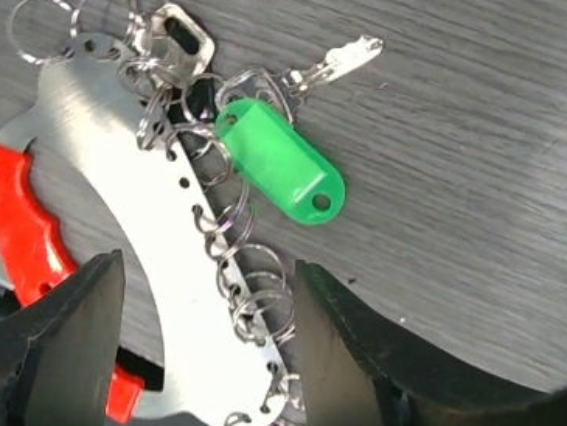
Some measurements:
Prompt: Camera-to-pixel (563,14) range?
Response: Estimated at 17.2 cm.

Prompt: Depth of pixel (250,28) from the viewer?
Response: Close to 18.8 cm.

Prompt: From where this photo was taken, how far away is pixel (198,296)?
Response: Its depth is about 21.1 cm.

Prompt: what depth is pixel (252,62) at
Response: Depth: 19.1 cm.

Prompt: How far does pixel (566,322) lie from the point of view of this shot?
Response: The depth is 19.2 cm.

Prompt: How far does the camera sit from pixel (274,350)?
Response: It's roughly 21.1 cm from the lens.

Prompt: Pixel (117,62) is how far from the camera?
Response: I'd estimate 19.6 cm.

